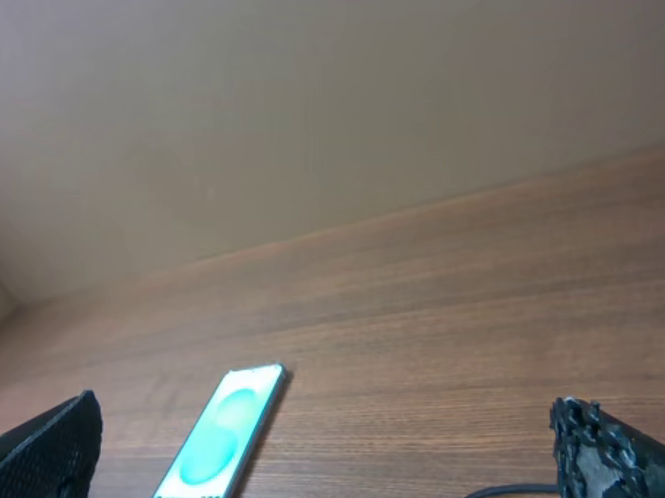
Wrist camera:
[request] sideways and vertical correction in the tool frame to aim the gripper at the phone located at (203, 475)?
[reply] Left by 9.4 centimeters and down by 22.5 centimeters
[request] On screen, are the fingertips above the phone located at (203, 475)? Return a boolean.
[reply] True
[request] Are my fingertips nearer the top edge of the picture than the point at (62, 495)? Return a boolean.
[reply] True
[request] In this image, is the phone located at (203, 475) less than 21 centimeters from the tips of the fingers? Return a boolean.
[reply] False
